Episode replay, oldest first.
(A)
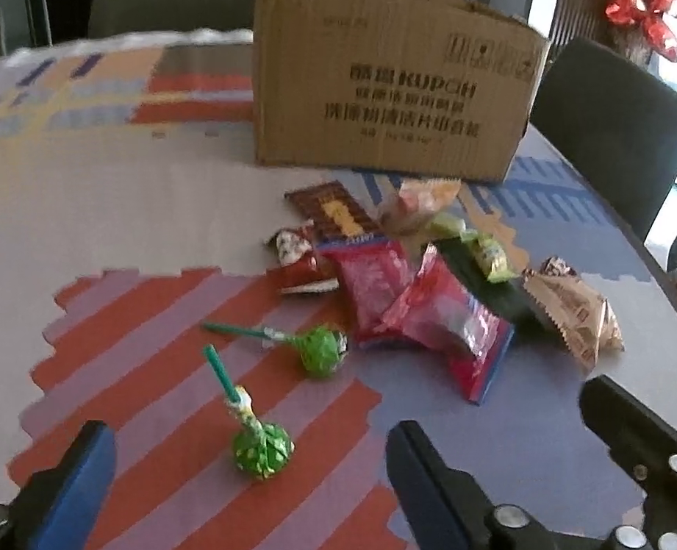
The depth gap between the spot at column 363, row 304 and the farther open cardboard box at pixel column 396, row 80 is 7.4 cm.
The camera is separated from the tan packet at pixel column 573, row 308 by 24.9 cm.
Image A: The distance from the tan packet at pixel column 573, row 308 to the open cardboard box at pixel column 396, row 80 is 20.2 cm.
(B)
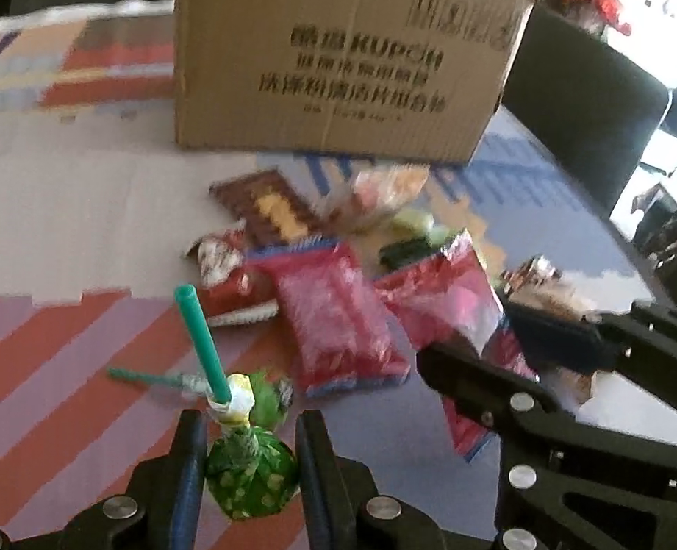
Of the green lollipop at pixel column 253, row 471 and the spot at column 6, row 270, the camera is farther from the spot at column 6, row 270.
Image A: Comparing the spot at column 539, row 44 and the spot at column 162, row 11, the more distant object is the spot at column 162, row 11.
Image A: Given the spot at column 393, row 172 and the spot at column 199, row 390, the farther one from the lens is the spot at column 393, row 172.
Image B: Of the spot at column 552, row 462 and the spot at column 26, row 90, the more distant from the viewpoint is the spot at column 26, row 90.
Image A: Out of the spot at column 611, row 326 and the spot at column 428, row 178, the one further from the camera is the spot at column 428, row 178.
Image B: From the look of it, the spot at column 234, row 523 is 14.1 cm from the camera.
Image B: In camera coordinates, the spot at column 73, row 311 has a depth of 18.3 cm.
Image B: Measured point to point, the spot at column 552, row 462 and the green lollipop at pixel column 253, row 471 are 7.6 cm apart.
